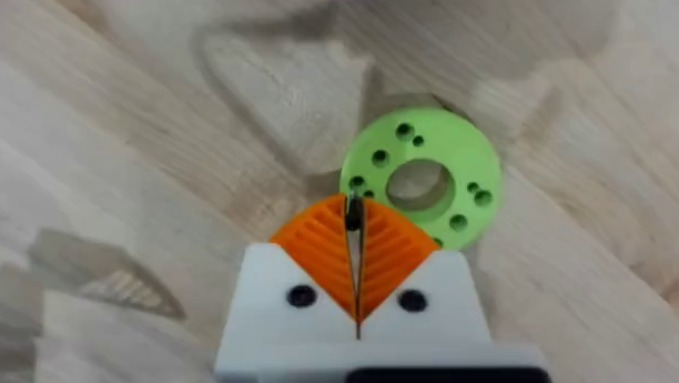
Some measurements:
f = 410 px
- How far is the spot at (x=418, y=272) from me, looking through this camera (m)? Tell me briefly.
- 0.152m.
- How far is the spot at (x=87, y=158) from me, looking through this camera (m)? Tell me briefly.
- 0.247m.
- How far is the spot at (x=374, y=185) from me, looking through this camera (m)? Tell me briefly.
- 0.222m.
- How far is the spot at (x=127, y=188) from me, looking through this camera (m)? Tell me briefly.
- 0.252m.
- How far is the spot at (x=536, y=242) from me, looking through this camera (m)? Tell me briefly.
- 0.252m.
- How far is the spot at (x=322, y=162) from me, looking through this camera (m)? Tell me briefly.
- 0.241m.
- please estimate depth for the spot at (x=676, y=149)
I need it in m. Tell me briefly.
- About 0.228m from the camera.
